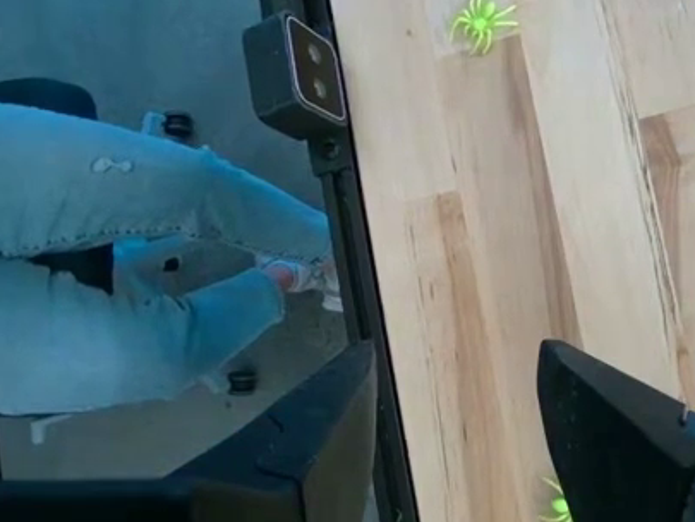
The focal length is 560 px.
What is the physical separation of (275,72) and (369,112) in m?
0.060

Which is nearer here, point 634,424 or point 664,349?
point 634,424

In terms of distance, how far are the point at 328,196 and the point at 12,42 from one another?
1.658 meters

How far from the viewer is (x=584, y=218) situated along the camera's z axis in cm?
25.0

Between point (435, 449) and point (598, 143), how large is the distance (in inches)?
6.63

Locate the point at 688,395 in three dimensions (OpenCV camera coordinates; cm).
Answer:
(15.1, 6.0, 22.9)

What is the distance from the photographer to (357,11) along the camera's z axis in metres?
0.303

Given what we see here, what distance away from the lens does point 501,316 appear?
0.868 feet

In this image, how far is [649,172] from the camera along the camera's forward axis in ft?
0.784

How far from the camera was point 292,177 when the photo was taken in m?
1.226

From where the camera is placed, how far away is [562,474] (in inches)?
3.54

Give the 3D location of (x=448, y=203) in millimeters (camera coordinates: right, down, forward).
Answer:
(52, -29, 278)

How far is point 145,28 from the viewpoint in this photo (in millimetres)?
1407

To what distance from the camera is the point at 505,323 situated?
0.264 m

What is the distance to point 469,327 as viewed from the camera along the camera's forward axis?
0.271 meters

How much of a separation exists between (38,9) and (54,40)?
10.8 cm

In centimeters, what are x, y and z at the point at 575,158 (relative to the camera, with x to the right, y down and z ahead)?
(10.8, -4.8, 25.3)

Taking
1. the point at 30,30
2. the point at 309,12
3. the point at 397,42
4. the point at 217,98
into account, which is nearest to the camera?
the point at 397,42

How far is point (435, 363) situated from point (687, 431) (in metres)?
0.216

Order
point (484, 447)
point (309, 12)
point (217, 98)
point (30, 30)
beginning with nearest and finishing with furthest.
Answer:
1. point (484, 447)
2. point (309, 12)
3. point (217, 98)
4. point (30, 30)

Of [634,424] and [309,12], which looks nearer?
[634,424]

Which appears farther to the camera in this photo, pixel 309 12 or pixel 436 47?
pixel 309 12

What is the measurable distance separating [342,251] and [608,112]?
0.489 ft
